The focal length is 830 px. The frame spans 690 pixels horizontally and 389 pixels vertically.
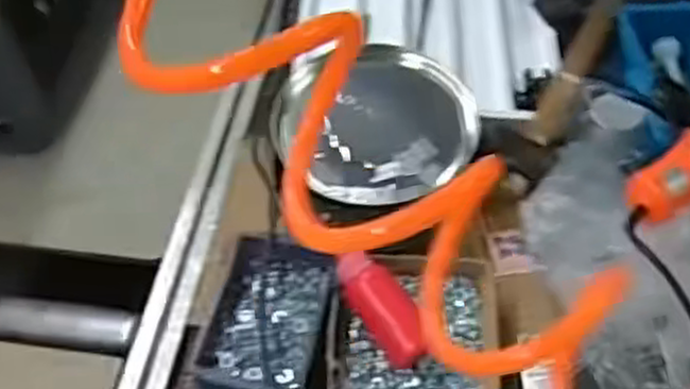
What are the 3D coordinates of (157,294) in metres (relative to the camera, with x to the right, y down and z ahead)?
(-0.176, 0.094, 0.786)

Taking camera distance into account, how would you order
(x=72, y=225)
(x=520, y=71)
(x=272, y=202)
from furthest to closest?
(x=520, y=71)
(x=72, y=225)
(x=272, y=202)

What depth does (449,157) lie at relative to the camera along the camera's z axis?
78.5 cm

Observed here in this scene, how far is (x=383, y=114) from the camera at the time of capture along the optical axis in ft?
2.60

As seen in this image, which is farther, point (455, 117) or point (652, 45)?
point (652, 45)

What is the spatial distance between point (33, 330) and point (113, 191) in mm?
171

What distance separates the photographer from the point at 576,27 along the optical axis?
954mm

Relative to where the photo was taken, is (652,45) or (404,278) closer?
(404,278)

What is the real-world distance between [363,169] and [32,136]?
1.207ft

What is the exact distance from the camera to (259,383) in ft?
2.22

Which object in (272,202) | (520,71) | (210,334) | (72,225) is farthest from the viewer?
(520,71)

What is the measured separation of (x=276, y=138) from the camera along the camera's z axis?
78.9cm

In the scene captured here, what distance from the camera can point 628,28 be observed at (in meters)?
0.88

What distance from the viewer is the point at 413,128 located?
79.0 cm

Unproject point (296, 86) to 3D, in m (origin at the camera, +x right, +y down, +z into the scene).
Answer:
(-0.046, -0.103, 0.799)

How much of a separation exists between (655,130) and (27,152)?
0.65 metres

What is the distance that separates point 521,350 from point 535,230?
456mm

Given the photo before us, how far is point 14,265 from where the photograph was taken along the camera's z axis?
1.10 m

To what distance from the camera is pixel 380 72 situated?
802 millimetres

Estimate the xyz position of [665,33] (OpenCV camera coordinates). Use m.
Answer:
(0.364, -0.183, 0.940)

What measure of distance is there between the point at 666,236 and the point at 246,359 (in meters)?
0.36

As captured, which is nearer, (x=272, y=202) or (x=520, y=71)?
(x=272, y=202)

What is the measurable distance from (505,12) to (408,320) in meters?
0.48
